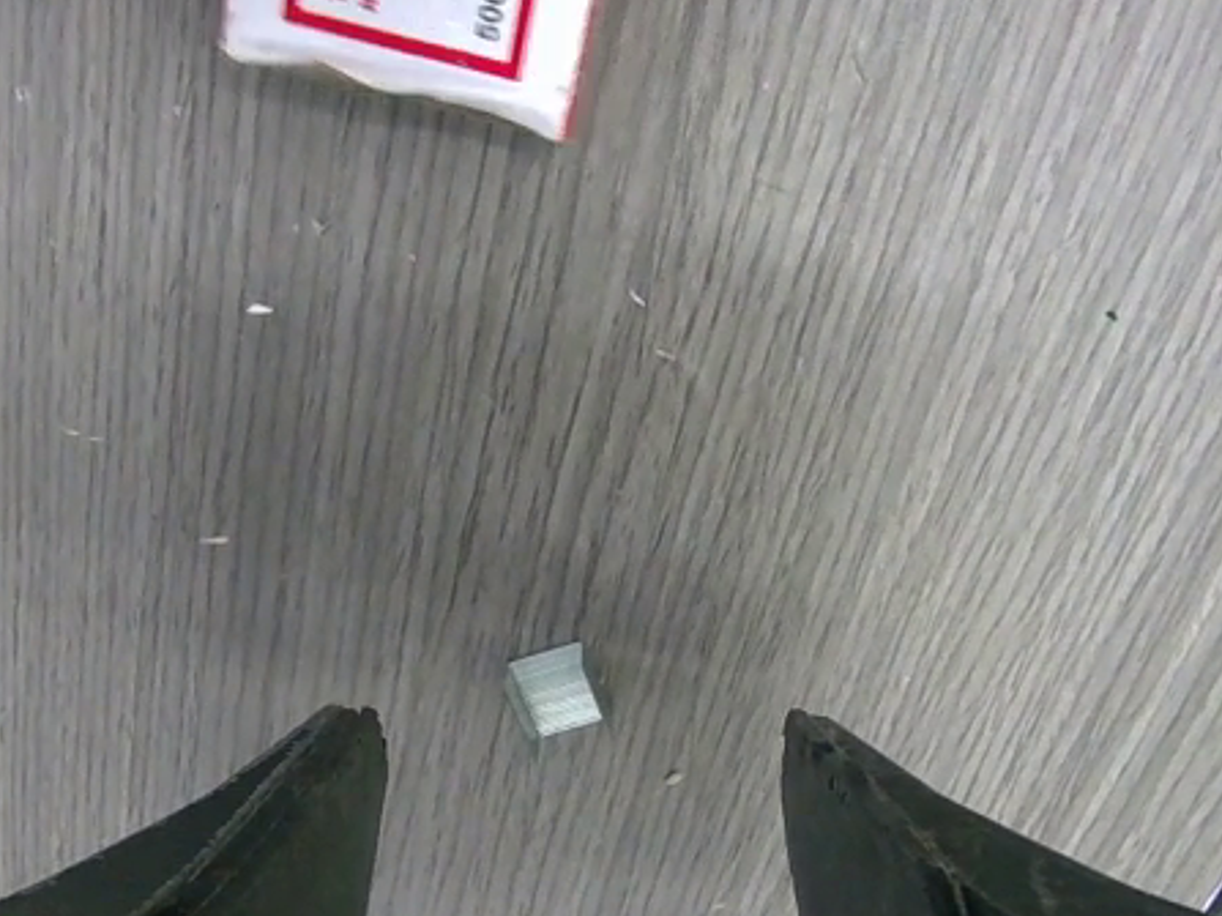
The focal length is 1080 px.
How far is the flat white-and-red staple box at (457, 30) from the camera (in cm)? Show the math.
Physical size ≈ 4.0 cm
Edge pixels: (225, 11), (587, 41)
Size in pixels = sqrt((587 - 225)^2 + (41 - 11)^2) = 363 px
Depth = focal length * physical size / size in pixels = 1080 * 4.0 / 363 = 11.9 cm
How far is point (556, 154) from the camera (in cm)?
13.3
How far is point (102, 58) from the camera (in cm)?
12.8
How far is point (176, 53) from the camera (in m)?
0.128
